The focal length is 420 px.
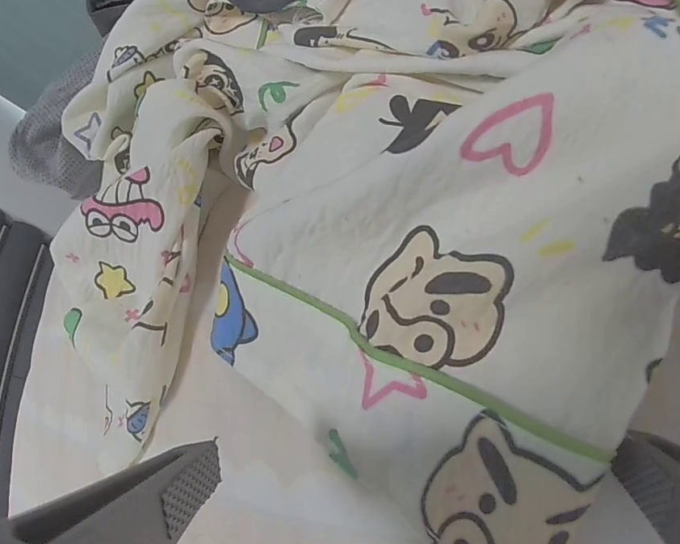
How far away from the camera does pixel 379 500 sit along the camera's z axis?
112 millimetres

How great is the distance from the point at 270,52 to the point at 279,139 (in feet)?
0.145

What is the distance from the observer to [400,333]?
0.372 ft

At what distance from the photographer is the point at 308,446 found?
13.4cm

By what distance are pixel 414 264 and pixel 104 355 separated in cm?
15.6

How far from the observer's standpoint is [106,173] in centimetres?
24.0

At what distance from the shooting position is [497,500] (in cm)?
8.4

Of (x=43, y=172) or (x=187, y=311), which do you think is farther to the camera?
(x=43, y=172)

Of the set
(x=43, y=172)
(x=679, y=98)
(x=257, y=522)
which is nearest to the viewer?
(x=679, y=98)

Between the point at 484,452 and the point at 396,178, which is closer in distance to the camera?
the point at 484,452

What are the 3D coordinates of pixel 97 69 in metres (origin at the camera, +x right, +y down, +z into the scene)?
(-0.149, -0.116, 0.218)

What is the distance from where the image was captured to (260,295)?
0.488ft

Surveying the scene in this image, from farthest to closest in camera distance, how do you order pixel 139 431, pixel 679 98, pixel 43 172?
1. pixel 43 172
2. pixel 139 431
3. pixel 679 98

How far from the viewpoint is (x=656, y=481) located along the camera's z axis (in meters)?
0.062

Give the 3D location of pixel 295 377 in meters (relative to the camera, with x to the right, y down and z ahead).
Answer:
(-0.015, 0.035, 0.140)

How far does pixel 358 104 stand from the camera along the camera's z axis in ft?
0.481

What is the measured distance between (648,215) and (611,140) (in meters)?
0.020

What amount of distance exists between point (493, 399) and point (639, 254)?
49 millimetres

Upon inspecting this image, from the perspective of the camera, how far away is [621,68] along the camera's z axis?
8.2cm

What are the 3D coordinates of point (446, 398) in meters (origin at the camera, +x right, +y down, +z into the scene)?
(0.026, 0.032, 0.102)

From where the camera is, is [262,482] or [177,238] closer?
[262,482]

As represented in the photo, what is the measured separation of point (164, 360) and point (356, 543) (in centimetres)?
12.1

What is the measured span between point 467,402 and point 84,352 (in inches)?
7.21
